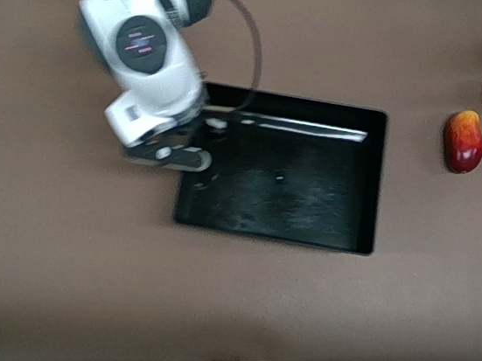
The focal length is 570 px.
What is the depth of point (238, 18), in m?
1.184
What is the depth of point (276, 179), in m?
1.016
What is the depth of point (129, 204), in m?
1.057
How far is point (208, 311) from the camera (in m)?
0.995
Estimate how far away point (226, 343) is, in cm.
97.3
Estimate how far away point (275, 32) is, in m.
1.172
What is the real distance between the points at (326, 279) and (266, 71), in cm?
41.5
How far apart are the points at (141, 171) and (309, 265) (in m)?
0.354
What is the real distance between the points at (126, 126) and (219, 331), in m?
0.436
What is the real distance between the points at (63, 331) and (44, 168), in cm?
29.8
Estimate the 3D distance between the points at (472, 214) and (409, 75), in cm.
29.2
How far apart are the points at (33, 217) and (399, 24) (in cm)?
81.3
